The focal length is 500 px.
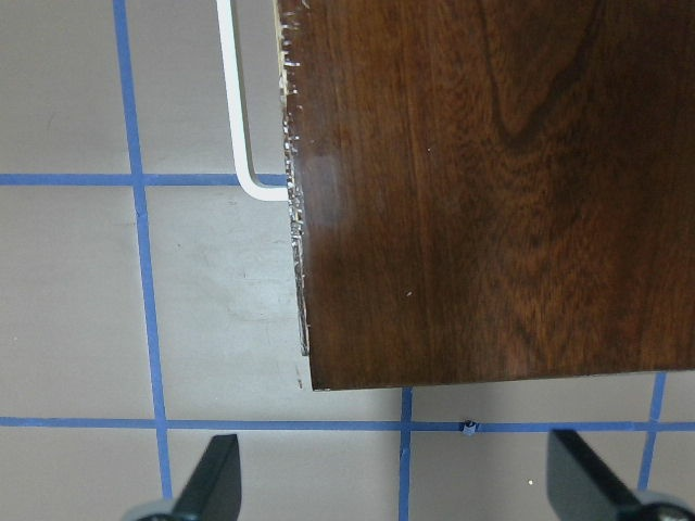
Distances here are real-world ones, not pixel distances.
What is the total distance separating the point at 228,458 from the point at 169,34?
0.39 metres

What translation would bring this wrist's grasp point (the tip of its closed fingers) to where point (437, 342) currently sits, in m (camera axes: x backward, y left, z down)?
(-0.082, -0.029, -0.019)

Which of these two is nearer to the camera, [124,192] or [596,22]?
[596,22]

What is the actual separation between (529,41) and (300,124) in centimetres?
10.3

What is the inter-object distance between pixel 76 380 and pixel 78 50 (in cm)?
30.1

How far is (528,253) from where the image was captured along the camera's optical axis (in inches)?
9.11

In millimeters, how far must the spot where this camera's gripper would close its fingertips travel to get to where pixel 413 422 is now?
348

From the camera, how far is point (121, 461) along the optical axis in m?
0.51

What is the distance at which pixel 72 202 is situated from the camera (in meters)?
0.45

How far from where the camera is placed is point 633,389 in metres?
0.48

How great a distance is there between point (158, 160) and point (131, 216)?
5.7 cm

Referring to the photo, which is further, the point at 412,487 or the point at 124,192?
the point at 412,487

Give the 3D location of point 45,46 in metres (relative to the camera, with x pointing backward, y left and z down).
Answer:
(-0.415, 0.253, -0.179)

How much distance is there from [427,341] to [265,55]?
0.29 m

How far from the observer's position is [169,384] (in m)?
0.48

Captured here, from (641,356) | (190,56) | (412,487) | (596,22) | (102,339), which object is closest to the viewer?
(596,22)

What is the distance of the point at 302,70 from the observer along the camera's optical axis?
0.22 m

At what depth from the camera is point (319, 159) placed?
22.4 centimetres

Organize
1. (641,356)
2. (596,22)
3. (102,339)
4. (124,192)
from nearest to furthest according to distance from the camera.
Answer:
1. (596,22)
2. (641,356)
3. (124,192)
4. (102,339)

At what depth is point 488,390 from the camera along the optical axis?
482 millimetres

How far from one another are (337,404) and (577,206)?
12.94 inches

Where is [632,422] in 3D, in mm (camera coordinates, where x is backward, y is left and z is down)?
(-490, -275, 157)

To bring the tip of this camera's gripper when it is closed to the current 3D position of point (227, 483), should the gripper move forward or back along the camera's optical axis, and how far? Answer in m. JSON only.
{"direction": "back", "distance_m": 0.030}

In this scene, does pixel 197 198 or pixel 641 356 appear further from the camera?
pixel 197 198

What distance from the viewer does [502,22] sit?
21.0cm

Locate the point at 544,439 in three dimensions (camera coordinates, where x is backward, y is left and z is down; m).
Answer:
(-0.493, -0.190, 0.173)

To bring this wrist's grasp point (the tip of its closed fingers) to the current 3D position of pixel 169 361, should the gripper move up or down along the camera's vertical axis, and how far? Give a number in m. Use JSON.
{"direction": "down", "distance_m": 0.037}
